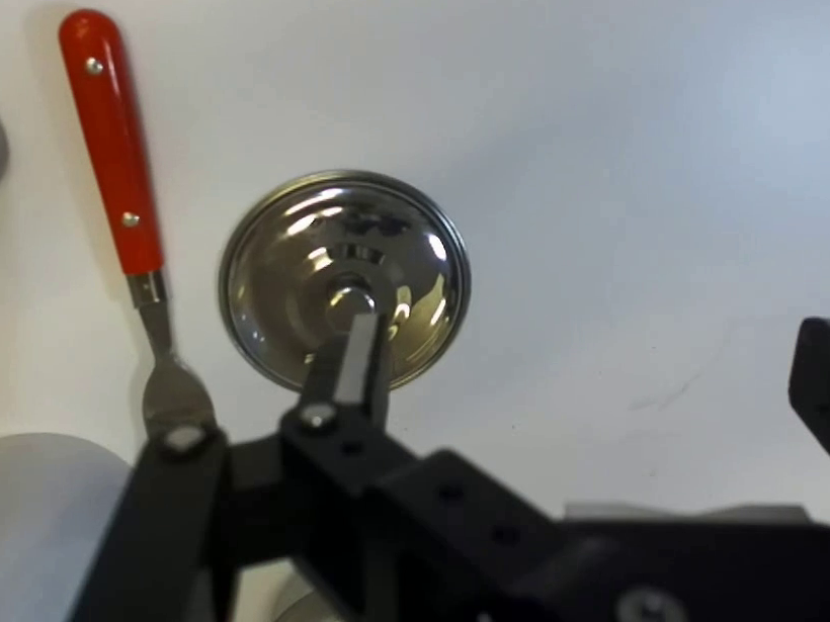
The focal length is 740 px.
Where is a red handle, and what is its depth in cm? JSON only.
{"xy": [98, 72], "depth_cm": 23.1}
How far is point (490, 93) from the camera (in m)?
0.264
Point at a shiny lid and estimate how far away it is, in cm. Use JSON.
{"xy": [346, 249], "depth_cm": 26.5}
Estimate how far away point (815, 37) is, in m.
0.273
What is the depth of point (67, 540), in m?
0.243
